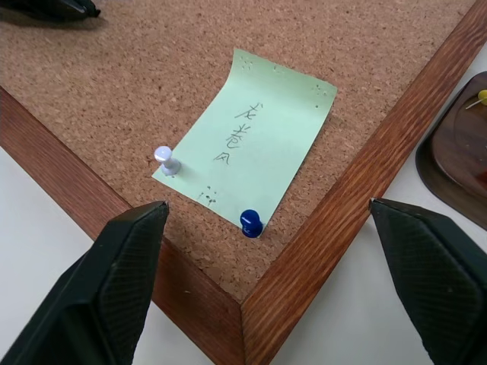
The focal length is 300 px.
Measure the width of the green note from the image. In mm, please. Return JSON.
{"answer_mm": 49}
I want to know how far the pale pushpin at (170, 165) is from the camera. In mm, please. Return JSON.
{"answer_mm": 119}
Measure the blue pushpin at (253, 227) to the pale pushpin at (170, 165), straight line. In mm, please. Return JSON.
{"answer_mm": 42}
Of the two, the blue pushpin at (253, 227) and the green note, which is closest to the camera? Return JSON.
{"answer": "blue pushpin"}
